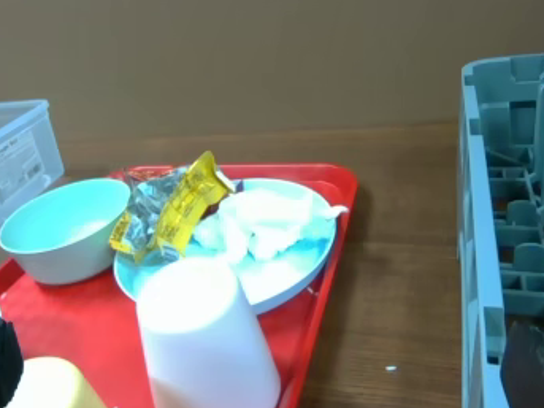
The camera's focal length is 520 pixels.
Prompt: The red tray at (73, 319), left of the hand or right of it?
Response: left

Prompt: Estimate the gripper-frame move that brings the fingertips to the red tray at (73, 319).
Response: 14.4 centimeters left / 21.0 centimeters down / 23.5 centimeters forward

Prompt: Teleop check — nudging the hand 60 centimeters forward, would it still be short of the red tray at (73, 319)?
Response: no

